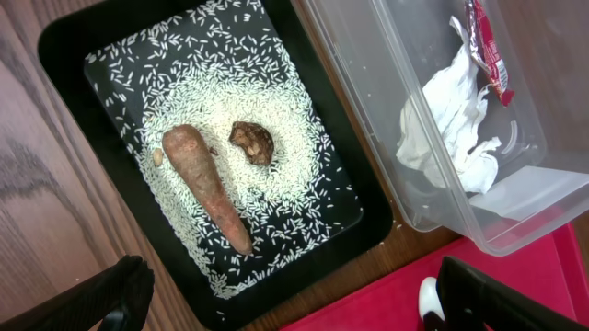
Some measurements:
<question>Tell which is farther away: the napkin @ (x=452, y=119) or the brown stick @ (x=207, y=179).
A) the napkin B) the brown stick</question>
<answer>A</answer>
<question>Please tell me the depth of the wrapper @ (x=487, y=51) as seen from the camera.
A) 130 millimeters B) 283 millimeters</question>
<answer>B</answer>
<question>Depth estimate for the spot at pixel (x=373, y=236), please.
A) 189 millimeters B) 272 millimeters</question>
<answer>B</answer>
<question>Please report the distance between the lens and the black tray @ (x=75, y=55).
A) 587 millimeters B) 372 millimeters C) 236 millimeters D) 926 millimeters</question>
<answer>C</answer>
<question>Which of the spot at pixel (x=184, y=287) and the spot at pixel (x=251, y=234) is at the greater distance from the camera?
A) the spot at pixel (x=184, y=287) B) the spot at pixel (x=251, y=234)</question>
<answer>B</answer>
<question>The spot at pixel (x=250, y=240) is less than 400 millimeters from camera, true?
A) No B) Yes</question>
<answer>B</answer>
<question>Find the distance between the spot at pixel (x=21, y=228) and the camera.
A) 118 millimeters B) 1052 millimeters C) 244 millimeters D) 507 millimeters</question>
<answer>C</answer>
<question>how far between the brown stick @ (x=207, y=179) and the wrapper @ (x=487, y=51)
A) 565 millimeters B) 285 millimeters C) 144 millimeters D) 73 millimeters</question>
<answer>B</answer>
